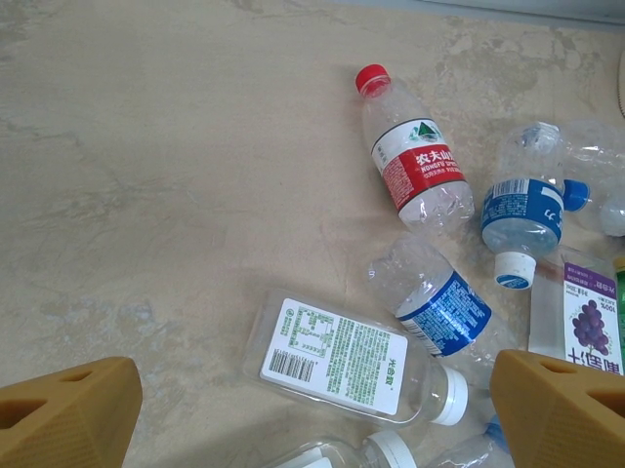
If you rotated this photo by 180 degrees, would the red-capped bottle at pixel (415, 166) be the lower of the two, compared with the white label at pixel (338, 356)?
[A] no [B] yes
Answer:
B
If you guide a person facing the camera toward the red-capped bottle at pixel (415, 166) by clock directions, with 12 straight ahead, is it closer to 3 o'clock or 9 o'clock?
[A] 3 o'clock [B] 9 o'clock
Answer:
B
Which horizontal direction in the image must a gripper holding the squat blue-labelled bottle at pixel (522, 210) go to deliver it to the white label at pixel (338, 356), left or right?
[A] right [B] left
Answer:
B
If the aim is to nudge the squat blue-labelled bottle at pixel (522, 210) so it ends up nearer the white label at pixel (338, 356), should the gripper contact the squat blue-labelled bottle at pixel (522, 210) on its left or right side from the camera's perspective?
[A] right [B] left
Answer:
A
